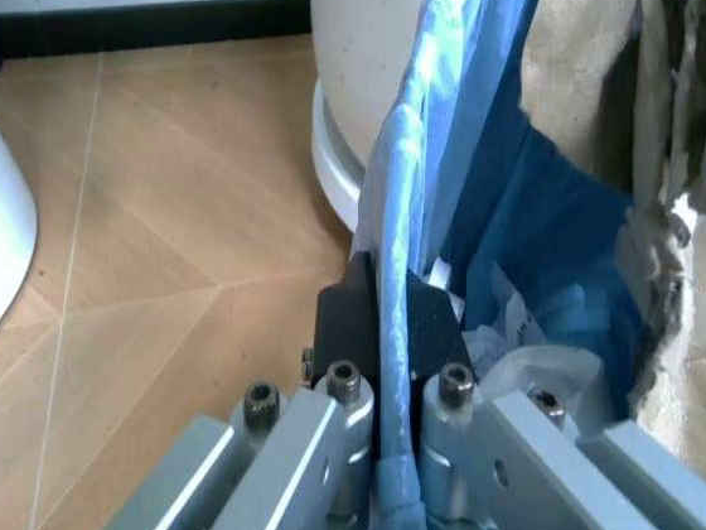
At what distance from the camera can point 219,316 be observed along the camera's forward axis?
52.6 centimetres

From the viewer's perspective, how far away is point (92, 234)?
0.561 m

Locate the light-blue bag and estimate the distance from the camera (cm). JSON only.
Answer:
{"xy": [399, 389], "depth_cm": 9.5}

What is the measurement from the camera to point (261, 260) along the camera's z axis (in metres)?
0.573

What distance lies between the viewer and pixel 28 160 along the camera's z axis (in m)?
0.611

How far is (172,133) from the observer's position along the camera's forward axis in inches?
26.25

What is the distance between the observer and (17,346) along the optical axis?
0.475 meters

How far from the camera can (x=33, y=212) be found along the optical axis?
0.551 metres

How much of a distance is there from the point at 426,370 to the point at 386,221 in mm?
30

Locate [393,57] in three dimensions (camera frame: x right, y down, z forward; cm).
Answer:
(3.6, -13.9, 36.7)

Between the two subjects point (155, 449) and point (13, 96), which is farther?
point (13, 96)

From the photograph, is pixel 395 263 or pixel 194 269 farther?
pixel 194 269

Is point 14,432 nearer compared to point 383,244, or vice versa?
point 383,244

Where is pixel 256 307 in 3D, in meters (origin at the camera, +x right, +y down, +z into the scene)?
(-0.128, 0.042, 0.538)

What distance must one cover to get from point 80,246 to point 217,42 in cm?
40.2

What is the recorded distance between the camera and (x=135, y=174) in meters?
0.620

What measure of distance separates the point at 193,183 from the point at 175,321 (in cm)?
18.4

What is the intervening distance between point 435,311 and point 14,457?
20.23 inches
